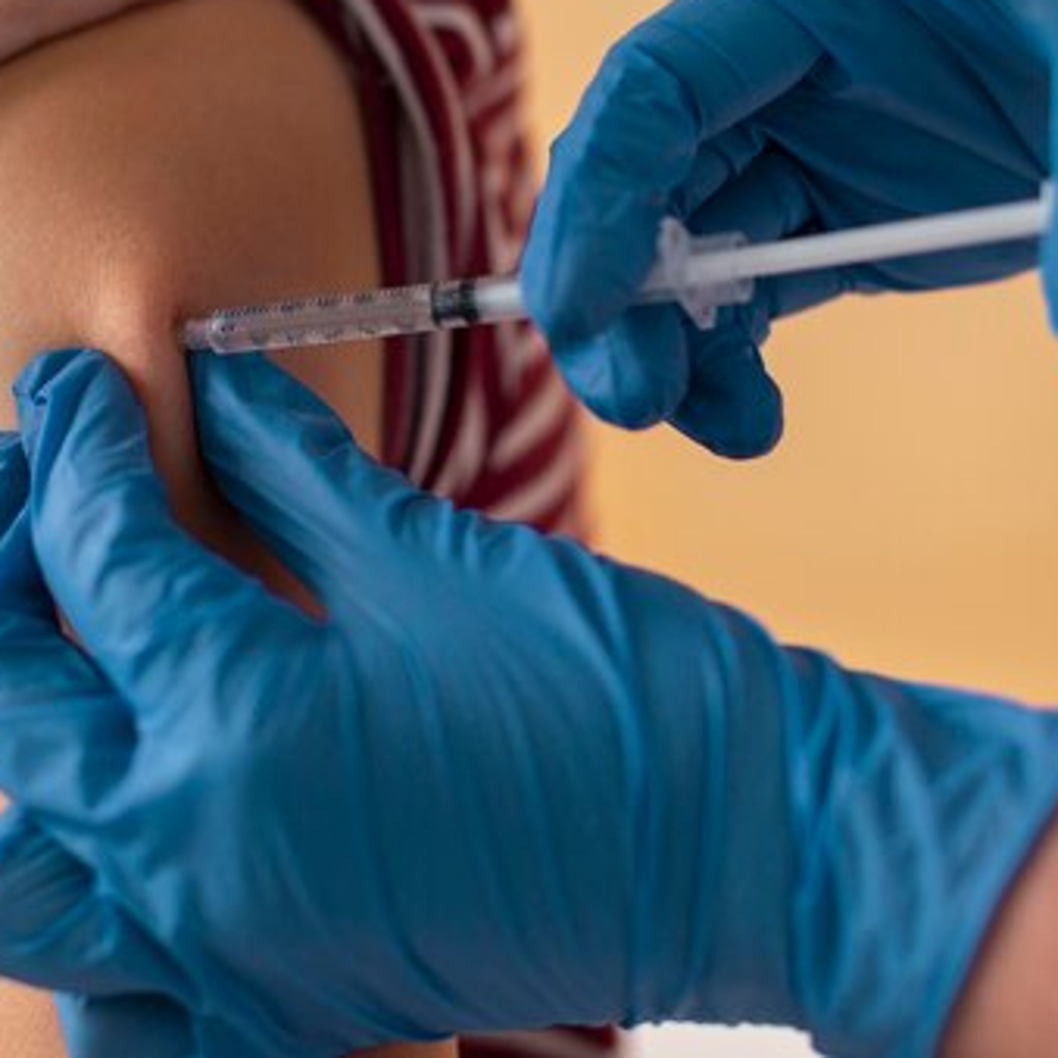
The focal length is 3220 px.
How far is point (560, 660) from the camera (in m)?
0.506
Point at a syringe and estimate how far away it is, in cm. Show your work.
Position in the image: (669, 282)
Edges: (182, 338), (1050, 213)
Apparent size = sqrt((1050 - 182)^2 + (338 - 213)^2) = 877 px
True size: about 14.5 cm
Depth = focal length * true size / apparent size = 3220 * 14.5 / 877 = 53.2 cm
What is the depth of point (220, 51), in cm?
59.6
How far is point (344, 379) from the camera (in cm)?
58.6
